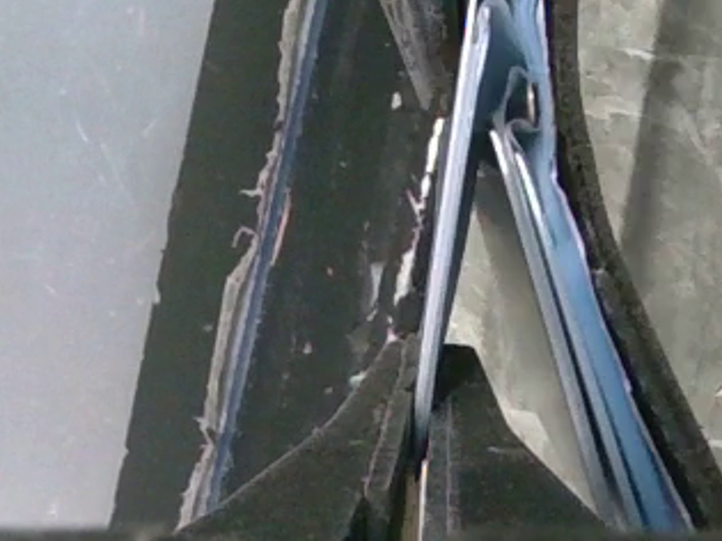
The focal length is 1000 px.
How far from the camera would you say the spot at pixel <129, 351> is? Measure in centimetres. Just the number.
36.9
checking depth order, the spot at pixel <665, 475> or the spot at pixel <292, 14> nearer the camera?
spot at pixel <665, 475>
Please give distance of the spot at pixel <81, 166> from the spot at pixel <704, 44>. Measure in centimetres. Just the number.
27.2
